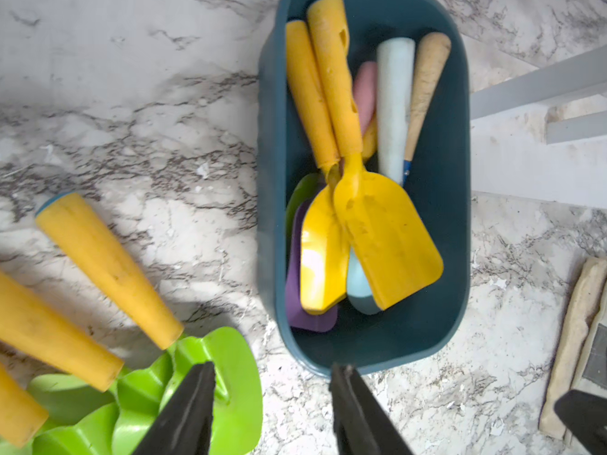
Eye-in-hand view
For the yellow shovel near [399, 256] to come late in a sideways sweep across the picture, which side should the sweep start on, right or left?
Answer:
left
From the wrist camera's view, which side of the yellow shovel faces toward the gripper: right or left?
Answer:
left
